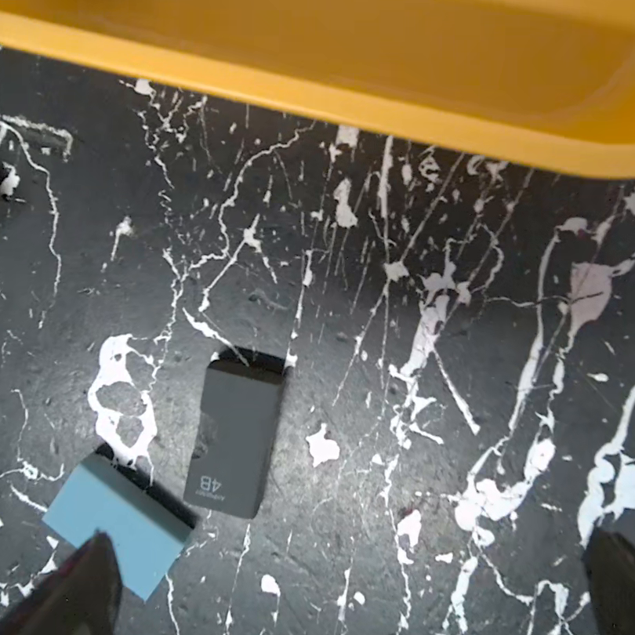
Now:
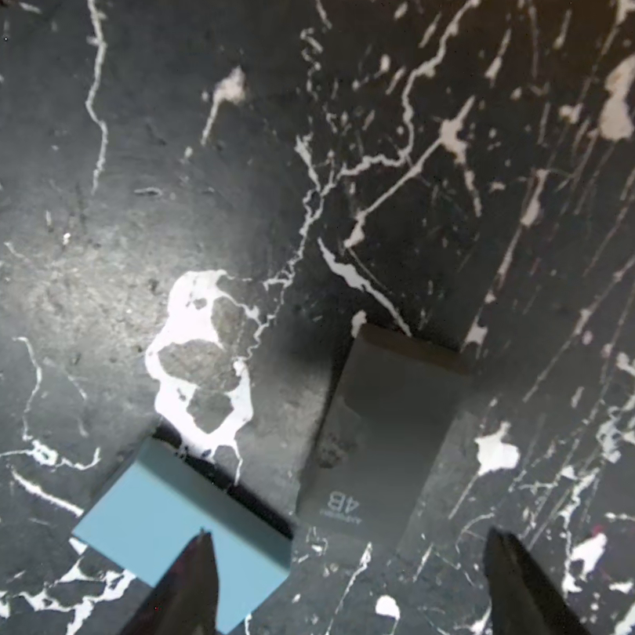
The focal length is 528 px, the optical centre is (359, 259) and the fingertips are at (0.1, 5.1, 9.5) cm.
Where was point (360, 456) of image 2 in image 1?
[216, 447]
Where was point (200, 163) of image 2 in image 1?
[111, 271]
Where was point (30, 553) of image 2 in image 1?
[22, 550]
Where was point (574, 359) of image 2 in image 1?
[359, 372]
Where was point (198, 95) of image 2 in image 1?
[107, 233]
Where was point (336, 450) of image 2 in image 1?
[202, 445]
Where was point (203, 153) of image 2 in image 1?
[113, 265]
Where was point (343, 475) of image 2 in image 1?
[207, 463]
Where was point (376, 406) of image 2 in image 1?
[222, 411]
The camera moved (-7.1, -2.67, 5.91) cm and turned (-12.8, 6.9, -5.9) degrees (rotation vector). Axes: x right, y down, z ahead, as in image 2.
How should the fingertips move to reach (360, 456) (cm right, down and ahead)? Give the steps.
In image 1: (216, 447)
Lens distortion: small
Corrected for the turn = (216, 447) rotated by (12.8, -6.9, 5.9) degrees = (141, 309)
Disparity in x = 141 - 360 = -219 px
Pixels from centre = 141 - 359 = -218 px
Depth = (focal length * move right - pixels from centre * move ahead) / disparity = (528 * (-7.1) - (-218) * 5.91) / (-219) = (-3748.8 - (-1288.38)) / (-219) = -2460.42 / (-219) = 11.2 cm
Right of the camera ~ 0.0 cm
Down from the camera ~ 3.9 cm
Offset = (right, down, depth) - fingertips = (0.0, 3.9, 11.2) - (0.1, 5.1, 9.5) = (-0.1, -1.2, 1.7) cm
Is that point where the fingertips would close? no
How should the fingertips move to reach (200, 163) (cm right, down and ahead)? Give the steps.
In image 1: (111, 271)
Lens distortion: small
Corrected for the turn = (111, 271) rotated by (12.8, -6.9, 5.9) degrees = (27, 116)
Disparity in x = 27 - 200 = -173 px
Pixels from centre = 27 - 359 = -332 px
Depth = (focal length * move right - pixels from centre * move ahead) / disparity = (528 * (-7.1) - (-332) * 5.91) / (-173) = (-3748.8 - (-1962.12)) / (-173) = -1786.68 / (-173) = 10.3 cm
Right of the camera = (x - centre x) * depth / focal length = (200 - 359) * 10.3 / 528 = -3.1 cm
Down from the camera = (y - centre y) * depth / focal length = (163 - 259) * 10.3 / 528 = -1.9 cm
Offset = (right, down, depth) - fingertips = (-3.1, -1.9, 10.3) - (0.1, 5.1, 9.5) = (-3.2, -7.0, 0.8) cm
Is that point where the fingertips would close? no
